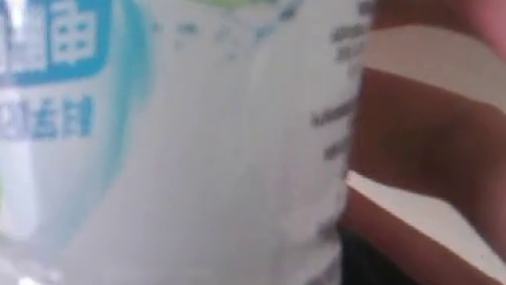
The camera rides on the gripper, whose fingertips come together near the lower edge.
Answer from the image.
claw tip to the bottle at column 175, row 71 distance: 5.5 cm.
